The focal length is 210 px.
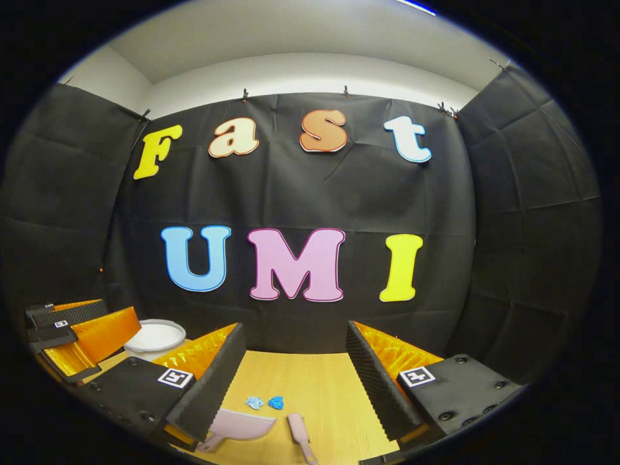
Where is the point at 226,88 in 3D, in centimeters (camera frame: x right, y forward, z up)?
(-37.7, 69.1, 78.9)

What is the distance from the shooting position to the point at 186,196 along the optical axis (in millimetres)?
629

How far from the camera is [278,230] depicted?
0.628 meters

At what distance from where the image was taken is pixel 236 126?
2.123ft

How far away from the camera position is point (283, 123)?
2.153 ft

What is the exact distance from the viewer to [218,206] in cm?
63.7

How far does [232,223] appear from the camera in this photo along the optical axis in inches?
25.03

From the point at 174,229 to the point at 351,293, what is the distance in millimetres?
668

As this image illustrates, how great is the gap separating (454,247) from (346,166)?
50.4 centimetres

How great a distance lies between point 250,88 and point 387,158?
2.284 feet

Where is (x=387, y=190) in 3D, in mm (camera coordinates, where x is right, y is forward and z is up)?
(252, 626, 156)

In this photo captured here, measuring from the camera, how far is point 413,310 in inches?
24.47

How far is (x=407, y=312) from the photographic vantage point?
622 millimetres

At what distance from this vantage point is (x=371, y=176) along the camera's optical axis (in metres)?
0.629

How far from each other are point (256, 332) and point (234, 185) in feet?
1.925

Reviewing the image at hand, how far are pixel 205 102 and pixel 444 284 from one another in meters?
1.323

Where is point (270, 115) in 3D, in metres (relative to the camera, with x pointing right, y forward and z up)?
(-0.139, 0.662, 0.511)

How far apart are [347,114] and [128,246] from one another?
109.2 centimetres
